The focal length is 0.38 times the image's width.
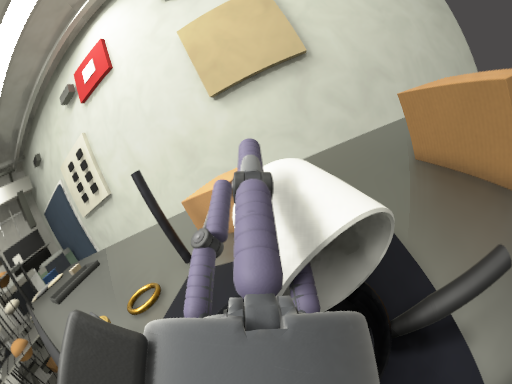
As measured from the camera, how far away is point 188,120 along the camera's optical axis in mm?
1656

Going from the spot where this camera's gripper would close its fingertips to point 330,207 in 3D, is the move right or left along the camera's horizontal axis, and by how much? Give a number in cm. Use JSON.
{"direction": "right", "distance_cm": 4.2}

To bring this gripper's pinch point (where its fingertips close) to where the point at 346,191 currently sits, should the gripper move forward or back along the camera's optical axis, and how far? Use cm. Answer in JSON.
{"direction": "back", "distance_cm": 2.6}

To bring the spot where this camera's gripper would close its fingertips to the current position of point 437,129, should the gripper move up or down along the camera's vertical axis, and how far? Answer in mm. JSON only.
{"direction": "up", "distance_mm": 128}

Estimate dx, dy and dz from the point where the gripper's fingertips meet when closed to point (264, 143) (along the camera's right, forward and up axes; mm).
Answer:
(77, 1511, 410)

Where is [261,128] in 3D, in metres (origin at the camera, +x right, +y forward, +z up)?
(0.047, 1.601, 0.537)

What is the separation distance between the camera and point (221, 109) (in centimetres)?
158.6

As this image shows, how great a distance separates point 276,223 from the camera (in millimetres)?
106

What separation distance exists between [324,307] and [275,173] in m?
0.114

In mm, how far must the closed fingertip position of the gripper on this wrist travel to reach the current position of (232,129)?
1611

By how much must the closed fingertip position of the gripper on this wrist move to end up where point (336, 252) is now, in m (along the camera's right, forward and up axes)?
(0.079, 0.034, -0.061)

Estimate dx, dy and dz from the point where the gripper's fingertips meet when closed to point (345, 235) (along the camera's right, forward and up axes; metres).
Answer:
(0.086, 0.032, -0.044)

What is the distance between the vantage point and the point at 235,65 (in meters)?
1.373

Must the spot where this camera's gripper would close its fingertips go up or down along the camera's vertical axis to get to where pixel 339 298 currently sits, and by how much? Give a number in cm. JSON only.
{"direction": "down", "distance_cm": 9.3}

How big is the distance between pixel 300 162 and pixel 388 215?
0.077 meters

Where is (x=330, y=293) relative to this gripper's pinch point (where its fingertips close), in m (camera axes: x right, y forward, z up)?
(0.068, 0.011, -0.091)

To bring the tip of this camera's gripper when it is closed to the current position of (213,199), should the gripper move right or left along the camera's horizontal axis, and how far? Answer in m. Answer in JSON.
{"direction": "left", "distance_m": 0.023}

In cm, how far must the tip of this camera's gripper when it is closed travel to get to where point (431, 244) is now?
25.9

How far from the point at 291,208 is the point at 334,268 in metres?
0.095

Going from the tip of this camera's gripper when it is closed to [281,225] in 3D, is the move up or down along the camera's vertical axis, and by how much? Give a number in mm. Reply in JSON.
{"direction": "down", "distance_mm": 23}
